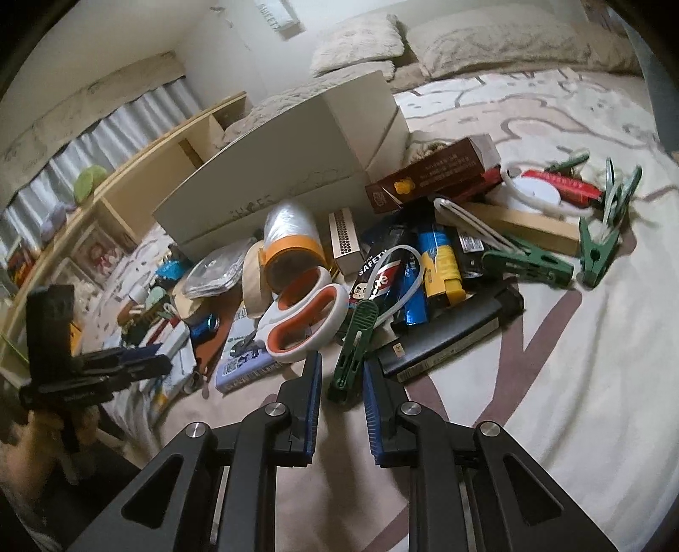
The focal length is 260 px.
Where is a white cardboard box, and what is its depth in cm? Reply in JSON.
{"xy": [317, 154], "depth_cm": 17.7}
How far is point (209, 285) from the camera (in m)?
0.210
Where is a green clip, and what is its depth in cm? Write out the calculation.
Location: (364, 319)
Opposite edges: (337, 402), (370, 300)
Span in the image = √((370 − 337)² + (402 − 300)²) = 107 px
Actual span ≈ 5.0 cm
Depth = focal length × actual span ÷ span in the image = 260 × 5.0 ÷ 107 = 12.1 cm
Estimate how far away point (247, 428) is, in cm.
6.9
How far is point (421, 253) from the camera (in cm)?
15.8
